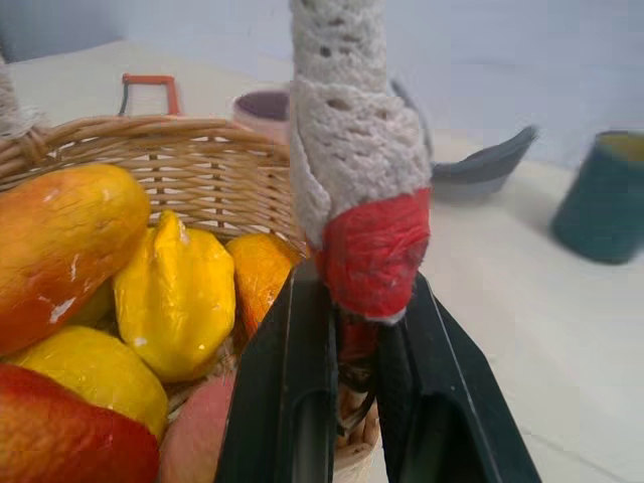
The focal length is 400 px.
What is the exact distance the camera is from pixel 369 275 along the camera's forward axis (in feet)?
0.20

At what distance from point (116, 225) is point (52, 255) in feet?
0.10

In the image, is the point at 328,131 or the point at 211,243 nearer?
the point at 328,131

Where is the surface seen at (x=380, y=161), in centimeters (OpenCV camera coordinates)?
(1.0, -1.2, 5.9)

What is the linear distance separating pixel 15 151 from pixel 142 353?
0.390ft

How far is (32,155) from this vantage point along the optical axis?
19.8 cm

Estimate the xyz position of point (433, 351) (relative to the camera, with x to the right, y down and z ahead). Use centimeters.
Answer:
(1.8, 1.7, 6.1)

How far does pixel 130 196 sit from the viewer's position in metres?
0.19

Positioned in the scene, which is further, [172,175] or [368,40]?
[172,175]

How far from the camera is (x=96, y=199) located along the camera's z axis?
17.4cm

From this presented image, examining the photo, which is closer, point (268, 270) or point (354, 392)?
point (354, 392)

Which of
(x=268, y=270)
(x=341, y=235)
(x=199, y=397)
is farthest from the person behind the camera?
(x=268, y=270)

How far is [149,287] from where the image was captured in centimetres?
19.2

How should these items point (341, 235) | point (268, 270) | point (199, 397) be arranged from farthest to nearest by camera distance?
point (268, 270) → point (199, 397) → point (341, 235)

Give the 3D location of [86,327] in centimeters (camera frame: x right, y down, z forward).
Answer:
(-11.2, 4.2, 19.0)

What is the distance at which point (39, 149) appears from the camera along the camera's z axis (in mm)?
199

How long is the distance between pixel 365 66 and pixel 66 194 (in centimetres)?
15.7

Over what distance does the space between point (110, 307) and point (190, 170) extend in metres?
0.09

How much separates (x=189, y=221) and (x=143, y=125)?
2.55 inches

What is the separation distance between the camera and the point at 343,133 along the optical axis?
0.06m

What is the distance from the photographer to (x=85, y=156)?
213 mm

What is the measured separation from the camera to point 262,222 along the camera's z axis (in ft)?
0.81

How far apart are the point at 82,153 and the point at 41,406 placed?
0.14 metres
